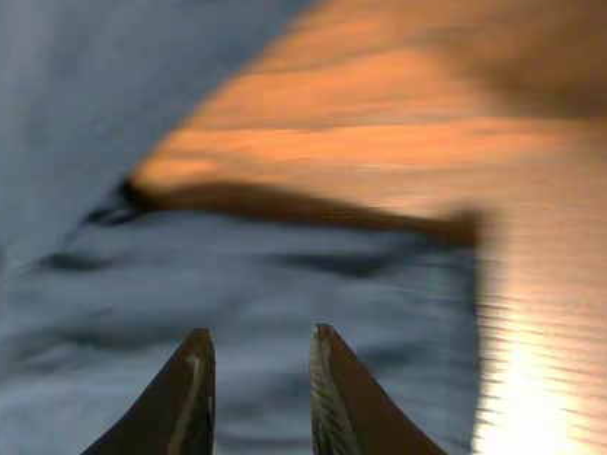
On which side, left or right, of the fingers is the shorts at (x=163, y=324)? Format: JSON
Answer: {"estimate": "left"}
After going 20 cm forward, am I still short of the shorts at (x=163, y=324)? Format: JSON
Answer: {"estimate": false}
